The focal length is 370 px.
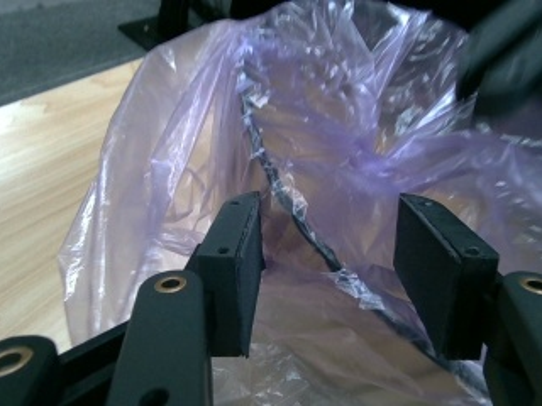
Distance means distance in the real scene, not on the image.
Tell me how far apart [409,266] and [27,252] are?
331 mm

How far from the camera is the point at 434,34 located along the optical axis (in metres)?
0.130

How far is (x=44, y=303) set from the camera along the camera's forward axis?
29.6cm

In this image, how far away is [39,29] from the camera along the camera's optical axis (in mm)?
1436

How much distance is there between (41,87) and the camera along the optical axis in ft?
4.195

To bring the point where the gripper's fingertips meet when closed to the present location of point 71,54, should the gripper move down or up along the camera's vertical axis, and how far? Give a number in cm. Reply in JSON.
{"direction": "up", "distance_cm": 55.7}

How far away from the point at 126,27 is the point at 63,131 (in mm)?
1415

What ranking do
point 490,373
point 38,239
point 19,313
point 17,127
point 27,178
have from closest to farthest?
point 490,373 < point 19,313 < point 38,239 < point 27,178 < point 17,127

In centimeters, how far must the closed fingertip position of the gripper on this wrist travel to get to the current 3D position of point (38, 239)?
30.1

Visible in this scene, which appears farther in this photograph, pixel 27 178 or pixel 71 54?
pixel 71 54

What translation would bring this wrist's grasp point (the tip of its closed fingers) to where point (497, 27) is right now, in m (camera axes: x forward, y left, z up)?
(0.003, -0.057, 0.065)

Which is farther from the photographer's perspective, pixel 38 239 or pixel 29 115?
pixel 29 115

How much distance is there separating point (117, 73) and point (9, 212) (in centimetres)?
22.3

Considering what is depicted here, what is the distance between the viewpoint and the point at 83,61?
1.404 m

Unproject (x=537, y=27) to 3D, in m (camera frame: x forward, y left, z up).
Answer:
(0.112, -0.086, 0.057)

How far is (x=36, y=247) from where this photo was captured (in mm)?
320

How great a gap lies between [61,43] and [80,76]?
20.0 centimetres

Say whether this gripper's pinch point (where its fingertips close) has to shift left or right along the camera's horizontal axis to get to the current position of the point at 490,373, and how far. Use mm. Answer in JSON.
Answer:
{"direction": "right", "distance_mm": 17}

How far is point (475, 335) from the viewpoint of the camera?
0.060m

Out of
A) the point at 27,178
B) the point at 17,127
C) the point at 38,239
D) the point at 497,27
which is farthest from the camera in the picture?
the point at 17,127

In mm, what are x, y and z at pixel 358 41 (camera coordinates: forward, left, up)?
(124, -30, 56)

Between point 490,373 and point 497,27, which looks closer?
point 490,373

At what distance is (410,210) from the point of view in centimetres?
7.6

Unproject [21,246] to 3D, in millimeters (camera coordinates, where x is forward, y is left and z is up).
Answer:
(317, 205, -36)

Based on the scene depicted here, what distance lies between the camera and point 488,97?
0.380 feet

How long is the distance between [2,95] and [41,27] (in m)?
0.400
